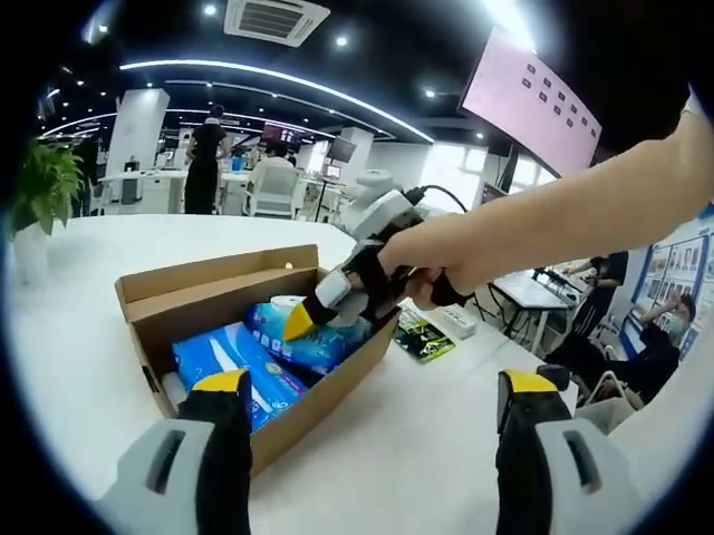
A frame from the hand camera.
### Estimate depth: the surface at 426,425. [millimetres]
Approximately 236 mm.

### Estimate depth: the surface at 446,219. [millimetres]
Approximately 173 mm.

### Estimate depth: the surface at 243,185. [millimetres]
Approximately 2472 mm.

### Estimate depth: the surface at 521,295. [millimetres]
Approximately 502 mm.

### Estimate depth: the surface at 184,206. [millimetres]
Approximately 1920 mm.

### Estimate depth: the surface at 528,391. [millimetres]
Approximately 73 mm.

